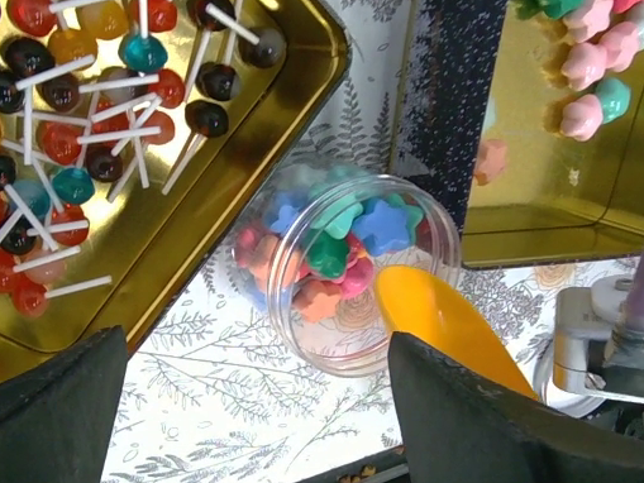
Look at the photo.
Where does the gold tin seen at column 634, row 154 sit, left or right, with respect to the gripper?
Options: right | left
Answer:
right
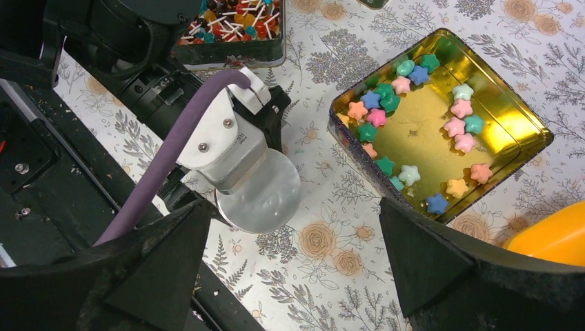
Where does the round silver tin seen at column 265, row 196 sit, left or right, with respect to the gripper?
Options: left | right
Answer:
left
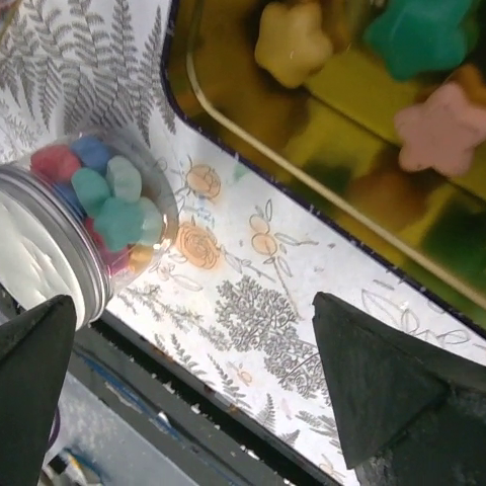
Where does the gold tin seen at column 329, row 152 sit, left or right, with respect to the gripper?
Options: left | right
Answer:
right
